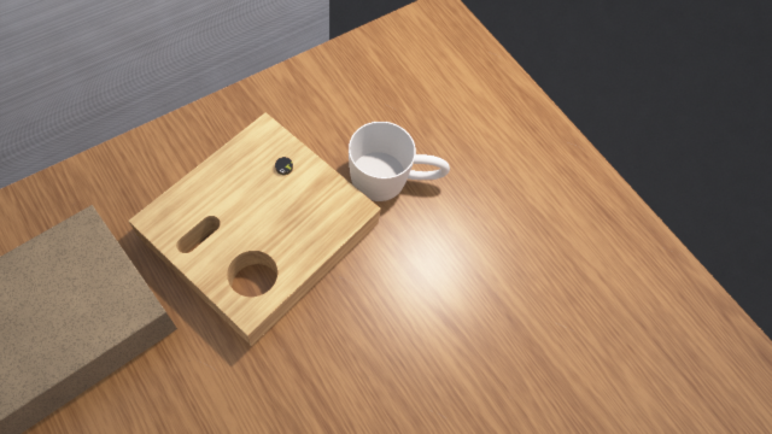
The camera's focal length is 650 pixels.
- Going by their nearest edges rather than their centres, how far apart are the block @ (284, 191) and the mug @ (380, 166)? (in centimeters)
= 0.9
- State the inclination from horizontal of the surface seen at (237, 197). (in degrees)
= 0
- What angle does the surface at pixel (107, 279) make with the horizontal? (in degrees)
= 0
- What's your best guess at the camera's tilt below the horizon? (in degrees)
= 63
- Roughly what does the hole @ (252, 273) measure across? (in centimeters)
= 5.0
